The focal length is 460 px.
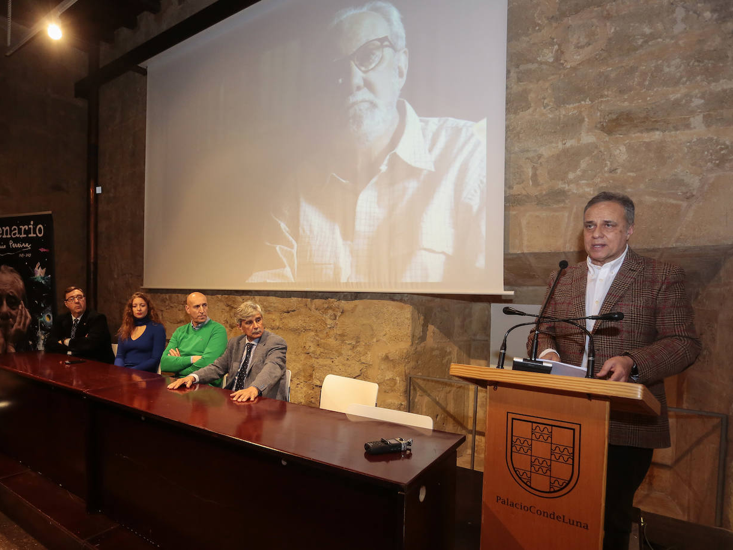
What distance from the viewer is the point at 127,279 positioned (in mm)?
6063

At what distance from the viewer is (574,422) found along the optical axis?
144 cm

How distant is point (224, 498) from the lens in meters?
1.87

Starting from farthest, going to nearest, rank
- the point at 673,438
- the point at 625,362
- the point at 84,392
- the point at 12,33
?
the point at 12,33
the point at 673,438
the point at 84,392
the point at 625,362

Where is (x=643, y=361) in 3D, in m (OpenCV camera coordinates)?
(0.97, 0.30, 1.64)

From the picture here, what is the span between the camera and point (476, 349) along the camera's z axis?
170 inches

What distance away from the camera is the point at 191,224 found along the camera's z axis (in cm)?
512

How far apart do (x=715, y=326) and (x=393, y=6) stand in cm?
309

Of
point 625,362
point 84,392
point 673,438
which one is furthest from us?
point 673,438

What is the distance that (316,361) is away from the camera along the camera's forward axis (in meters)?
3.94

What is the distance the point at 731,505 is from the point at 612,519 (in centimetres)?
125

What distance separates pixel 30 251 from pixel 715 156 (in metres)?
6.20

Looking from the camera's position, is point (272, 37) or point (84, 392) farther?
point (272, 37)

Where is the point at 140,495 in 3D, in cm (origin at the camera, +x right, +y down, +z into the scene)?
(-110, 107, 221)

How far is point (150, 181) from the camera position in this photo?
5.64 meters

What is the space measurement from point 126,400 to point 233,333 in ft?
7.86

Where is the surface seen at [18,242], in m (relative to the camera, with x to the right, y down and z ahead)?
(-3.94, -0.36, 5.11)

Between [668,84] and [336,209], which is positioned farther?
[336,209]

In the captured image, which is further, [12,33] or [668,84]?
[12,33]

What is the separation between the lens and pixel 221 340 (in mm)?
3619

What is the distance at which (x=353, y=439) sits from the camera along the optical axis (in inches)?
72.6

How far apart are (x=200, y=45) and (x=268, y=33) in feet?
3.79

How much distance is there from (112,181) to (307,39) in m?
3.77
